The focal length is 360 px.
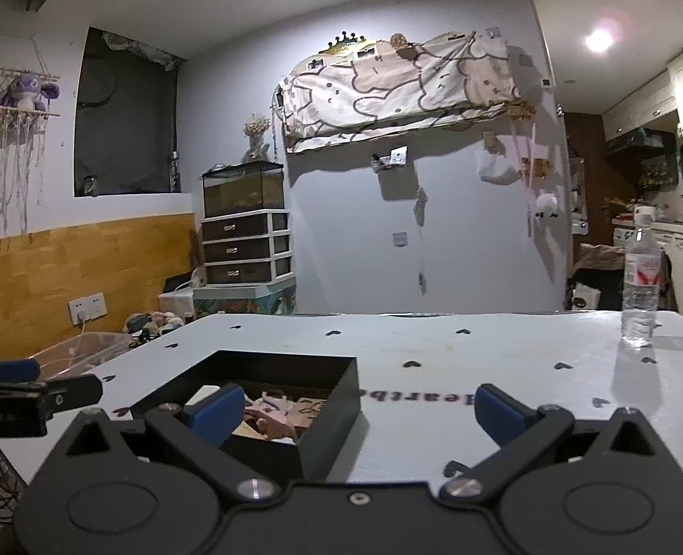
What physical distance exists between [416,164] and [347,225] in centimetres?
37.3

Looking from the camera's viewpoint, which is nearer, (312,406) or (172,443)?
(172,443)

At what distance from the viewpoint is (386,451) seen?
0.32 metres

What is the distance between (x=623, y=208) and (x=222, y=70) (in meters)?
3.32

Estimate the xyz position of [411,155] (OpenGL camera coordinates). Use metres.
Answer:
(0.265, 0.475, -1.299)

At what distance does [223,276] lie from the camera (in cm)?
140.2

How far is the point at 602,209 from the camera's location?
2680 mm

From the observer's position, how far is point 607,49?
1.32 metres

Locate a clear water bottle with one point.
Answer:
(642, 282)

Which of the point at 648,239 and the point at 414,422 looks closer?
the point at 414,422

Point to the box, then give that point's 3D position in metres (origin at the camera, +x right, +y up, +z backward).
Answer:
[341,397], at (-0.001, -0.118, -0.339)

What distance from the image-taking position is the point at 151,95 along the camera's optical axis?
1.45m

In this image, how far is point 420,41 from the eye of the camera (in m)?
1.19

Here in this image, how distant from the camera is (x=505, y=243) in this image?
123.7cm

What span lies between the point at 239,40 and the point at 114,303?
136.4 centimetres

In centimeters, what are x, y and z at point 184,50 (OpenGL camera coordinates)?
(-84.2, 120.4, -146.8)

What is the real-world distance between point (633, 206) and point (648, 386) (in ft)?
9.77

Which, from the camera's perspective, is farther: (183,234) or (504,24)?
(183,234)

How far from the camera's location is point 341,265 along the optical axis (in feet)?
4.87
